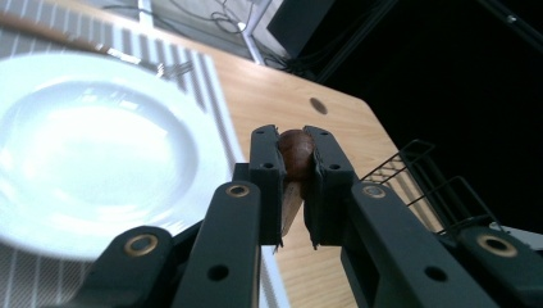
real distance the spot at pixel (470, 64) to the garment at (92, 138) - no garment in view
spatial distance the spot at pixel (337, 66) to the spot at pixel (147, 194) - 166.1cm
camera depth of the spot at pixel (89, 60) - 27.4cm
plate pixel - (96, 154)
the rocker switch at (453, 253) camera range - not visible
